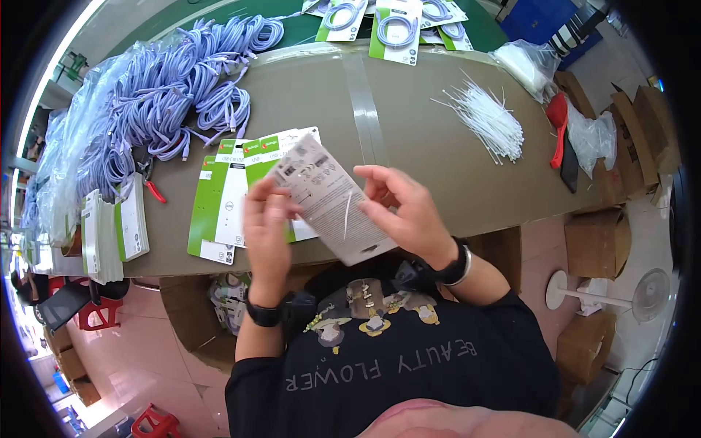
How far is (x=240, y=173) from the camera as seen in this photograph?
13.23 inches

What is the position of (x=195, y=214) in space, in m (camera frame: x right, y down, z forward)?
(-0.263, -0.015, 0.330)

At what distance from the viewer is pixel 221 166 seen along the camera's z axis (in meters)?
0.335

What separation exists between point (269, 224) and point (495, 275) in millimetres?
320

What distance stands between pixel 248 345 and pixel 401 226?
28.1 cm

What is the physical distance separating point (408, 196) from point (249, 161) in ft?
0.858

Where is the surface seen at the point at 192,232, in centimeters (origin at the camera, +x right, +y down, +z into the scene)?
(-26.8, 1.6, 32.9)

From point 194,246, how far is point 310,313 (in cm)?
23.5

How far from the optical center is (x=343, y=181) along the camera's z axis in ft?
0.826

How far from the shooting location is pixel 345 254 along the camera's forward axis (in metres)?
0.322

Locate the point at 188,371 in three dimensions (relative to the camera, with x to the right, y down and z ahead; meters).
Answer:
(-1.113, 1.056, 1.027)

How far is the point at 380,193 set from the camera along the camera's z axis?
0.885ft

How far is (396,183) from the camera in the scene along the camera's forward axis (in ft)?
0.743

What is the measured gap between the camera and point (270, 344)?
27.9 cm

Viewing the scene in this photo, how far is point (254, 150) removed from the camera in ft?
1.111

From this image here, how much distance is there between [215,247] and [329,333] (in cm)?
23.3

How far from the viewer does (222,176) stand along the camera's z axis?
335mm
